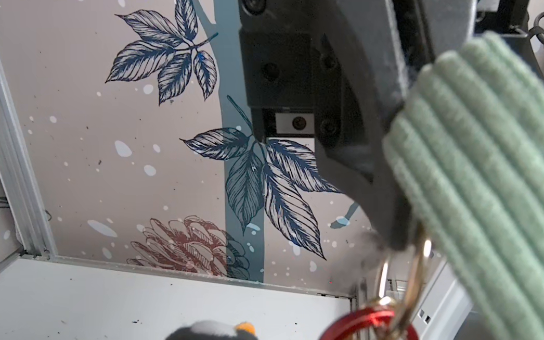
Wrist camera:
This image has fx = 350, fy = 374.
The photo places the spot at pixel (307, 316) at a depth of 67.6 cm.
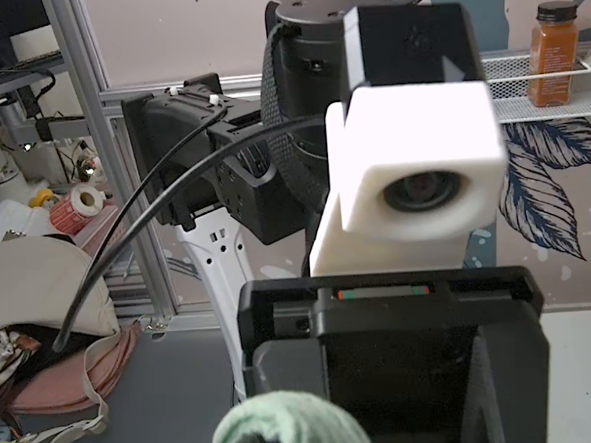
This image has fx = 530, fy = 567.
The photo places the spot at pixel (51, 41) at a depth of 89.7 cm.
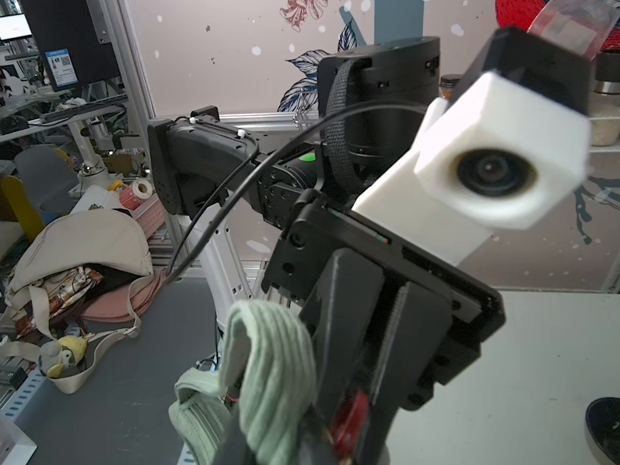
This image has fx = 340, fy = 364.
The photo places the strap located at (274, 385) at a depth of 8.2 cm.
